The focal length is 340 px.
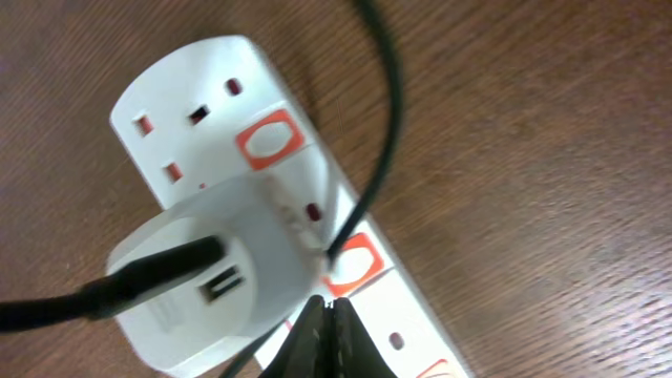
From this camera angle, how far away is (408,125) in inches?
5.40

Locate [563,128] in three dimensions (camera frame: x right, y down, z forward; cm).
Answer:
(8.5, -2.2, 12.5)

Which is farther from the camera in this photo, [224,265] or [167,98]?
[167,98]

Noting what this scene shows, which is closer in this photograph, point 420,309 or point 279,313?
point 279,313

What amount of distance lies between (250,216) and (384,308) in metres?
0.060

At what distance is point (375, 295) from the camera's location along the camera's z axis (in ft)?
0.403

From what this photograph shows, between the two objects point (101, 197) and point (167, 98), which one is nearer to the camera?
point (167, 98)

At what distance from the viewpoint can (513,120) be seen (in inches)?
5.05

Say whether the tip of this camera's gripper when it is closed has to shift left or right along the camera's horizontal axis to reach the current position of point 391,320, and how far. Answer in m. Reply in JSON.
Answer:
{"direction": "right", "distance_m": 0.021}

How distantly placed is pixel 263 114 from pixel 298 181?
0.028m

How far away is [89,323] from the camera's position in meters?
0.184

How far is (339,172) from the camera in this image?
14.5cm

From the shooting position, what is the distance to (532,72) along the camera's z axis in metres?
0.125

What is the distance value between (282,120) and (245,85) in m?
0.020

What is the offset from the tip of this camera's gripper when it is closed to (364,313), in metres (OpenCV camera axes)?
(0.012, 0.010, 0.028)

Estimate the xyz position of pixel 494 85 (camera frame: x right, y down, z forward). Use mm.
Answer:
(61, -39, 129)

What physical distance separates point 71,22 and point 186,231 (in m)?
0.148

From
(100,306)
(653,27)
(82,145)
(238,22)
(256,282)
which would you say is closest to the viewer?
(100,306)

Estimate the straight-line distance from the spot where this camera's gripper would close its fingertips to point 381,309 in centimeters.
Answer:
3.4

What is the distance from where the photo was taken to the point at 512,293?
0.440 feet

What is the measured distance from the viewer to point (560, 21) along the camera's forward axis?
122 millimetres

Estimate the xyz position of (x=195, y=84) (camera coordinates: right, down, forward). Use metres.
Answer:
(-0.052, -0.039, 0.129)

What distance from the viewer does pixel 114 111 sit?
0.139 metres

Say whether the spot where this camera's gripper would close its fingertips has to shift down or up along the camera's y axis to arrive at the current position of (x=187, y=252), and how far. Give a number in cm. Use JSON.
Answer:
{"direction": "up", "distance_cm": 1.9}

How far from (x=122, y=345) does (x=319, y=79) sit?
172 millimetres

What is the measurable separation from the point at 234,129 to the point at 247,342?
74 mm

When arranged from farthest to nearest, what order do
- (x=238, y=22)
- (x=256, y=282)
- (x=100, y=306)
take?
1. (x=238, y=22)
2. (x=256, y=282)
3. (x=100, y=306)
